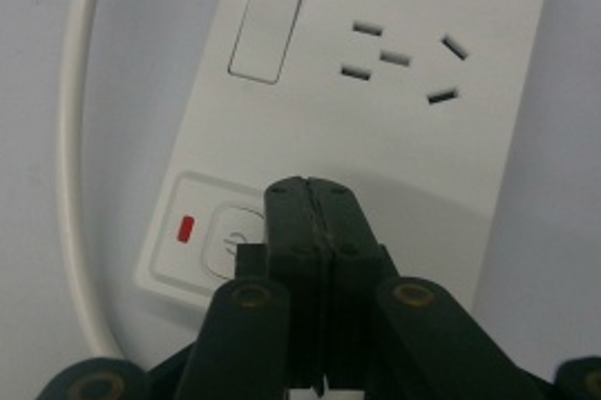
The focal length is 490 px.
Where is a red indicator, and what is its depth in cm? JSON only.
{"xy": [186, 229], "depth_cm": 12.4}
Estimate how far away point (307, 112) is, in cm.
12.7
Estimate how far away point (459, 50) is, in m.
0.125
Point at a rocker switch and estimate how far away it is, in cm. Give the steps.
Location: (266, 27)
Edge pixels: (241, 21), (290, 35)
Size in pixels = √((290 - 241)² + (35 - 21)²) = 51 px
Actual size ≈ 1.4 cm
Depth = focal length × actual size / size in pixels = 490 × 1.4 / 51 = 13.5 cm
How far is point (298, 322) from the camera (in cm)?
7.7
